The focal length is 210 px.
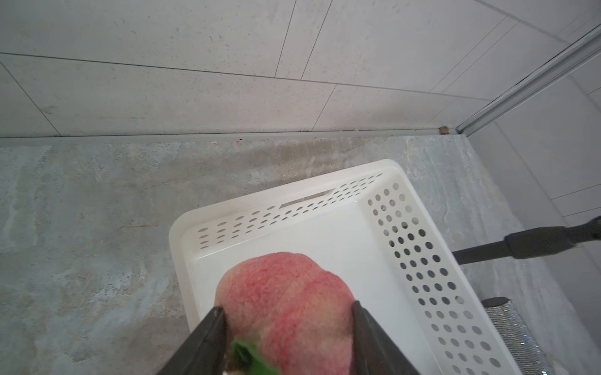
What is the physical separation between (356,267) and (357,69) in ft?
0.812

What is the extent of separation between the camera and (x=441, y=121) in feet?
1.497

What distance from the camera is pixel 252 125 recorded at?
0.303m

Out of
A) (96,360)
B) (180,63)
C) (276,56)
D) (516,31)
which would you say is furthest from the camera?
(516,31)

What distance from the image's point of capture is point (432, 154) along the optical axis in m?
0.412

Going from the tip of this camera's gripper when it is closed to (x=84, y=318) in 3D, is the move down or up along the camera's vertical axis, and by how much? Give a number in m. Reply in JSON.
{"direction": "down", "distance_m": 0.043}

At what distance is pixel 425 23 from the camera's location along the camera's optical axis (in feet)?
0.830

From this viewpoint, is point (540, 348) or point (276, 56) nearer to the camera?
point (276, 56)

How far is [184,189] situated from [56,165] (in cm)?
11.5

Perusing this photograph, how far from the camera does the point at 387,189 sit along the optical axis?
9.73 inches

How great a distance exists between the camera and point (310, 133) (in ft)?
1.118

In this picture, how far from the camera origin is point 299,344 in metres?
0.074

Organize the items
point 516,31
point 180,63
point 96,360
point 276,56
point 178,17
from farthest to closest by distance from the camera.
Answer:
point 516,31, point 276,56, point 180,63, point 178,17, point 96,360

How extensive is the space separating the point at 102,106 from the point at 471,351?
1.469 feet

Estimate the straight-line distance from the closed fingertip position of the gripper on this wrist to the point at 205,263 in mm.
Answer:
138

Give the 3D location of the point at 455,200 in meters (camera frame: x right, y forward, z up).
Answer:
(0.295, 0.382, -0.010)

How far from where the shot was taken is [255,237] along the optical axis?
0.229 metres

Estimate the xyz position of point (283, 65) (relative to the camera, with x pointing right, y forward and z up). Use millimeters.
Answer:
(-12, 253, 146)

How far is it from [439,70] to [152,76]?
39.7 cm

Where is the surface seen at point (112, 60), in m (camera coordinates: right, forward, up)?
(-0.168, 0.196, 0.118)

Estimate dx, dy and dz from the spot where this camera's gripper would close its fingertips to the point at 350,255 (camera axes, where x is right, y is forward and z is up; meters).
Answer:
(0.070, 0.167, -0.021)

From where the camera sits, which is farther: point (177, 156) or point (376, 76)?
point (376, 76)

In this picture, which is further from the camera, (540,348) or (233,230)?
(540,348)

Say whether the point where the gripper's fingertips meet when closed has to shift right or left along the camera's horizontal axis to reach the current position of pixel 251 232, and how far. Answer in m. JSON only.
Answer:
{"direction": "left", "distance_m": 0.043}

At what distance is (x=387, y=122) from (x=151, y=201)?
406 mm

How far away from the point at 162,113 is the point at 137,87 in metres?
0.034

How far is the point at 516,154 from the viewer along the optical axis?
527 mm
